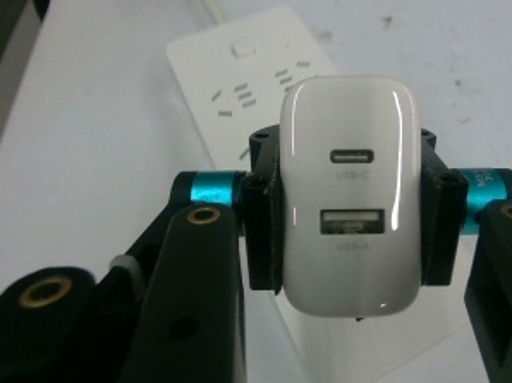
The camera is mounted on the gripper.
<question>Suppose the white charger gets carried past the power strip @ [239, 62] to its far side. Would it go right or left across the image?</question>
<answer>Left.</answer>
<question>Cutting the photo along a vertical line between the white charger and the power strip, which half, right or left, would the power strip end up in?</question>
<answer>Left.</answer>
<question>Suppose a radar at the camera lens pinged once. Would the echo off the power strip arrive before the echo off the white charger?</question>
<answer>No.</answer>
